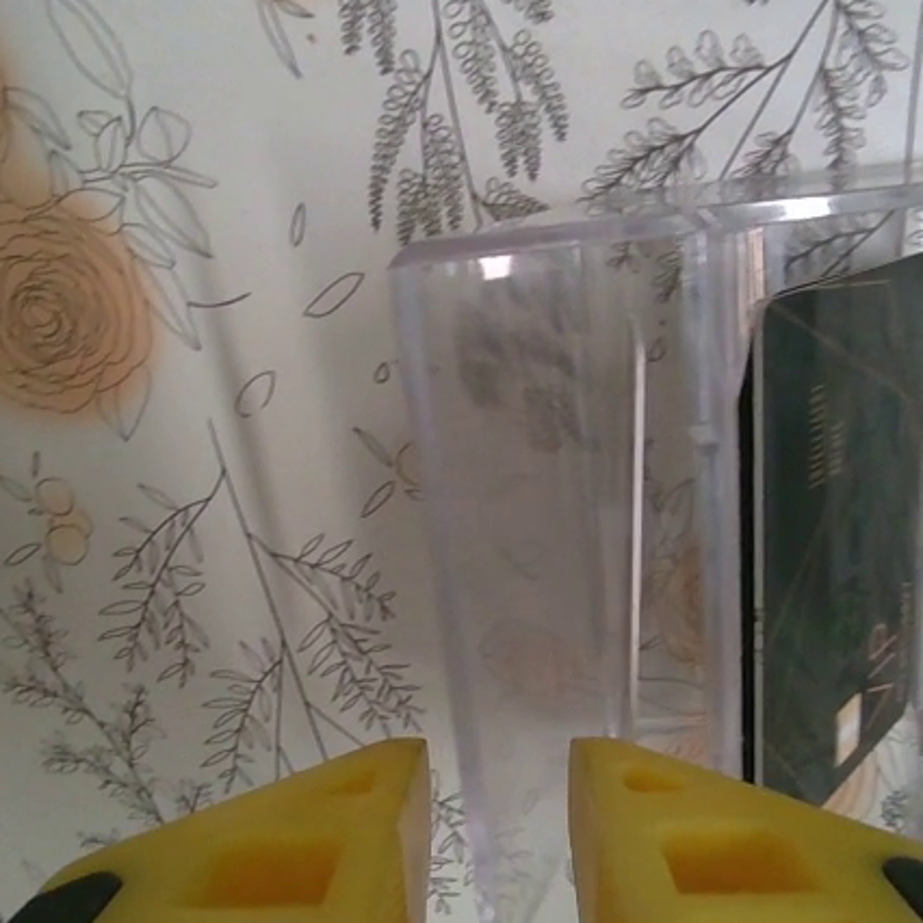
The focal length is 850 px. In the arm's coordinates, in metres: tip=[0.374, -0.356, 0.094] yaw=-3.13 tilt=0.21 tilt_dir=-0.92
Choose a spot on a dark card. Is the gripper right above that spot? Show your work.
Dark card: pixel (848, 531)
Spot straight below the gripper: (544, 537)
Offset right in the picture ≈ 0.047 m
Offset up in the picture ≈ 0.013 m
Picture right, in the arm's axes = (cos(yaw), sin(yaw)) = (cos(-3.13), sin(-3.13)) = (-1.000, -0.012)
Picture up, in the arm's axes = (-sin(yaw), cos(yaw)) = (0.012, -1.000)
Move = offset right · picture right + offset up · picture up = 0.047 · (-1.000, -0.012) + 0.013 · (0.012, -1.000) = (-0.047, -0.014) m
New position = tip + move = (0.374, -0.356) + (-0.047, -0.014) = (0.327, -0.370) m
Length of the move = √((-0.047)² + (-0.014)²) = 0.049 m
Lined up (within 0.02 m)? 0.049 ≥ 0.02, so no
